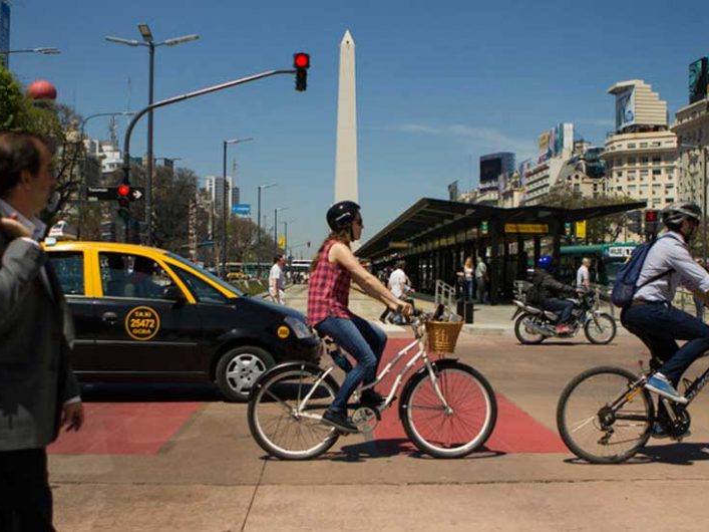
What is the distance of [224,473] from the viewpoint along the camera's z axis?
5.30 metres

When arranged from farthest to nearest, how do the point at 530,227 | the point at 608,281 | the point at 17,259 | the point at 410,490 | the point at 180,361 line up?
the point at 608,281 > the point at 530,227 > the point at 180,361 > the point at 410,490 > the point at 17,259

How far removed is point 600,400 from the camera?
5.52 metres

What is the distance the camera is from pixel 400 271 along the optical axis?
2175 cm

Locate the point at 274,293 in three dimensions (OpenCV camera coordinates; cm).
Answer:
(-231, 80, 2297)

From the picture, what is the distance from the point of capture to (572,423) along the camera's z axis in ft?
18.2

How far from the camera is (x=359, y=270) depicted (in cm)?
541

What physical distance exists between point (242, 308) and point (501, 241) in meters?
25.7

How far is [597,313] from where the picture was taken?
15.5 meters

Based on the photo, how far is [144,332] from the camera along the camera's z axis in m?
7.93

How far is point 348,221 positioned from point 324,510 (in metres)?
2.01

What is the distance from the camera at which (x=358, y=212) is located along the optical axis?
18.4ft

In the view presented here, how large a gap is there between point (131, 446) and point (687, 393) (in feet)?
13.4

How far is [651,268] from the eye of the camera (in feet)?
17.8

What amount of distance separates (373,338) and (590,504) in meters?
1.81

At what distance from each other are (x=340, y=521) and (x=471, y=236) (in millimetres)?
29603

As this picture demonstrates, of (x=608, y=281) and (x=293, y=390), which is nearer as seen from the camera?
(x=293, y=390)

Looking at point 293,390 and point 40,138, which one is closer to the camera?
point 40,138

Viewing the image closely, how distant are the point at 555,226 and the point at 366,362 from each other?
25.7 metres

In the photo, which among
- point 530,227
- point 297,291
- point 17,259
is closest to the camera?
point 17,259

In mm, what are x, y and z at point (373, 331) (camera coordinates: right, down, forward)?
(134, 461, 5590)

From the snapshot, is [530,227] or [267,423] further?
[530,227]

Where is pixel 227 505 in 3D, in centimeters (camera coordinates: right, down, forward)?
(-73, 136, 454)
